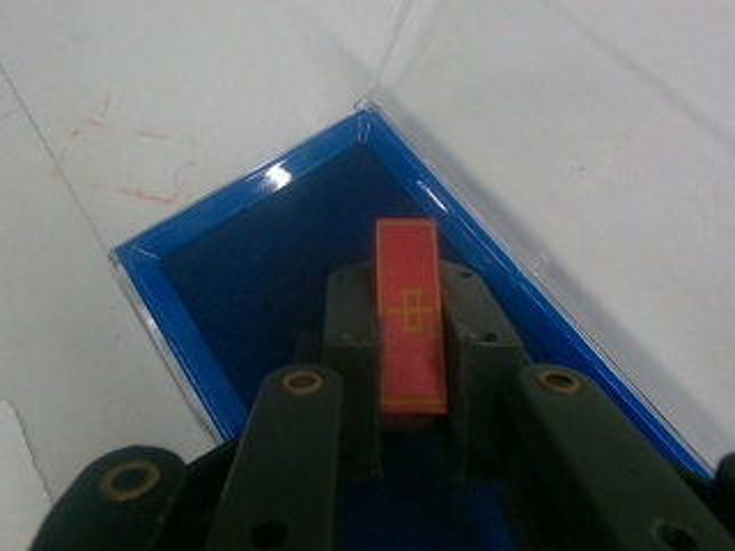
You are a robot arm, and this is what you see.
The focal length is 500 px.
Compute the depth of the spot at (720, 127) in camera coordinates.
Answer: Approx. 16.7 cm
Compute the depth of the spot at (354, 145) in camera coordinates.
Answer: Approx. 14.3 cm
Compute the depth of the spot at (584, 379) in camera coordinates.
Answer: Approx. 7.2 cm
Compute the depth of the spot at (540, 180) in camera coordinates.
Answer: Approx. 15.8 cm
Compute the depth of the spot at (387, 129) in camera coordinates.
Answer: Approx. 14.1 cm
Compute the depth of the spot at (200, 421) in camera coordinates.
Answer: Approx. 12.7 cm
